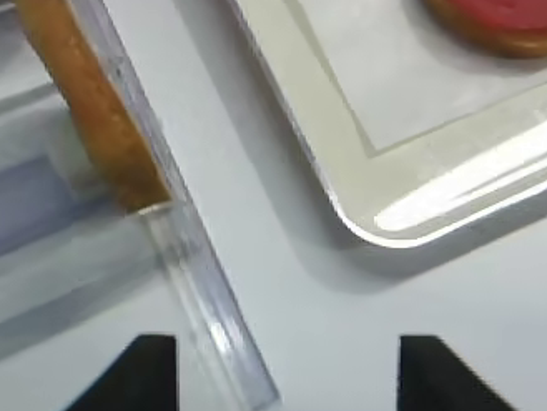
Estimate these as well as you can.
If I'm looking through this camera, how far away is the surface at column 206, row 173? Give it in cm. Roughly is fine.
From where the picture was taken, the surface at column 206, row 173 is about 37 centimeters away.
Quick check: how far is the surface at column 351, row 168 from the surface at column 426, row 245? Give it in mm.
The vector from the surface at column 351, row 168 to the surface at column 426, row 245 has a length of 48 millimeters.
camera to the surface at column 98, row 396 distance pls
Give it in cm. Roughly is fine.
The camera is separated from the surface at column 98, row 396 by 10 centimeters.
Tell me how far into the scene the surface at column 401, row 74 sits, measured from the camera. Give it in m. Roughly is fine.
Seen from the camera, the surface at column 401, row 74 lies at a depth of 0.39 meters.
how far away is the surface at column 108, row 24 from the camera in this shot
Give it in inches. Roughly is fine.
In this image, the depth of the surface at column 108, row 24 is roughly 16 inches.
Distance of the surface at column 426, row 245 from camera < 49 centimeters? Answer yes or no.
yes
